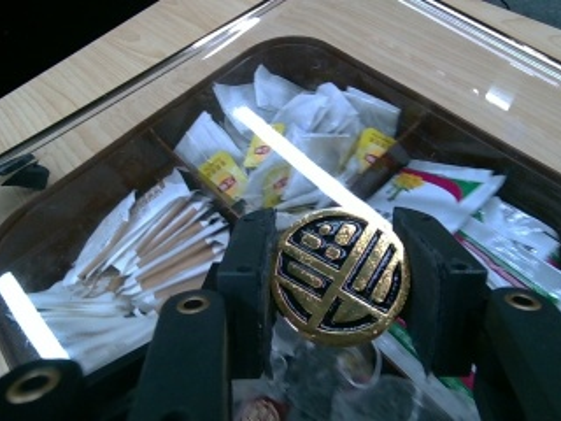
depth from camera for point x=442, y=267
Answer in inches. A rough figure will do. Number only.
3
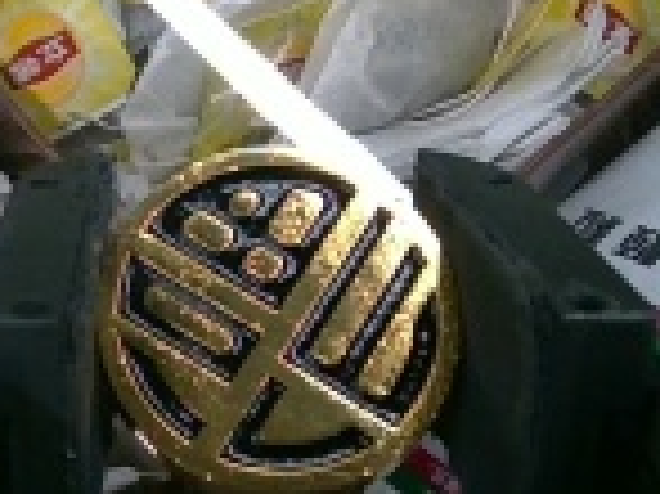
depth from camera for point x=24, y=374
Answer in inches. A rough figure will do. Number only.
3
